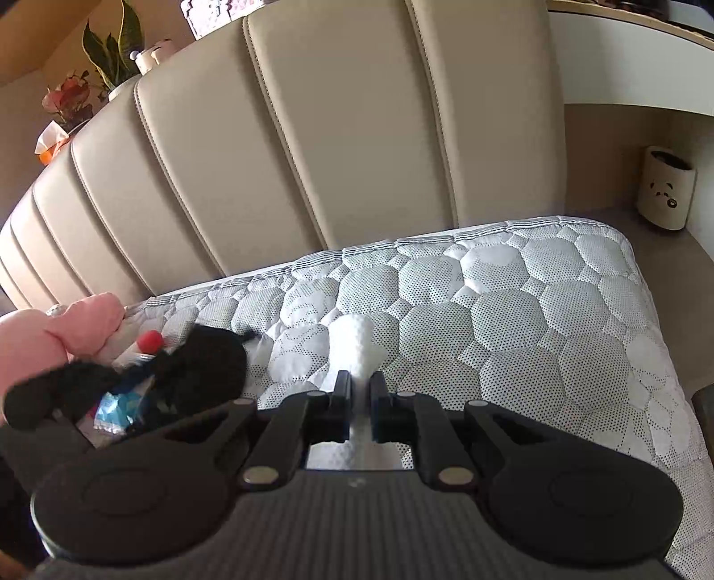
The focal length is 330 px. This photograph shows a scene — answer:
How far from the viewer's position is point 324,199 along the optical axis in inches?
16.05

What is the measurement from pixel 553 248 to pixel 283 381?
322 mm

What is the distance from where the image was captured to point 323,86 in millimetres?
310

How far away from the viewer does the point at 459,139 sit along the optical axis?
0.344 meters

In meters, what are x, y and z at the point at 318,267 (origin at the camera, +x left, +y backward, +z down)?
(0.057, -0.418, -0.047)

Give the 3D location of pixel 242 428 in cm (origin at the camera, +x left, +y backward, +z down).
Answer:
(3.0, -7.3, 3.0)

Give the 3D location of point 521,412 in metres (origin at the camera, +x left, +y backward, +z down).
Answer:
(-0.120, -0.221, 0.082)

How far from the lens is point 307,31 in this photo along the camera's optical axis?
0.869 ft

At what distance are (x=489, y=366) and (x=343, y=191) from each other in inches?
10.75

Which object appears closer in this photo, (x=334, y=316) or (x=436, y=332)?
(x=436, y=332)

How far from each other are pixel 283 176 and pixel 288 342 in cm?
20.7

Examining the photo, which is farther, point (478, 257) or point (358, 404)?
point (478, 257)

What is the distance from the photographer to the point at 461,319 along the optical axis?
0.301m

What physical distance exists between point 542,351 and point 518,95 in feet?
0.940

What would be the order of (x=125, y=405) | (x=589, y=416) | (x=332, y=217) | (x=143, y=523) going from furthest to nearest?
(x=332, y=217)
(x=125, y=405)
(x=589, y=416)
(x=143, y=523)

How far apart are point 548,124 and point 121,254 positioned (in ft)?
2.264

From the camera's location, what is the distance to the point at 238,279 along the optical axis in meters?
0.461

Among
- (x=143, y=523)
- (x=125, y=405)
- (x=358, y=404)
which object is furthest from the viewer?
(x=125, y=405)

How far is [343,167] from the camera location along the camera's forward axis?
377 millimetres

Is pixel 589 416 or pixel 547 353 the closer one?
pixel 589 416

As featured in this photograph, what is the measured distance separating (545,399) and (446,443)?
0.200 m

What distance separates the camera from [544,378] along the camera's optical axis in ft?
0.765

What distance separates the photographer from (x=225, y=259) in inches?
18.78
